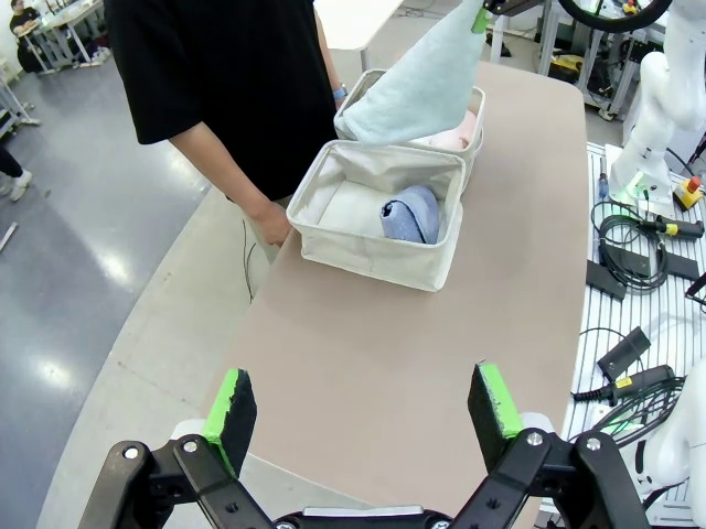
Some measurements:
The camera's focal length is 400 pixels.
The distance between the camera and point column 393, row 262 comes out to 66.8 cm.
The distance between the camera and point column 331, row 434 comes out to 59.9 cm.
The distance between the camera and point column 128, row 189 comes out to 222.2 cm.
The distance between the camera and point column 221, row 173 comes out to 72.9 cm.
The distance between the camera and point column 111, row 428 comes out to 147.7 cm.
The distance between the camera and point column 129, row 277 comes out to 187.7 cm.
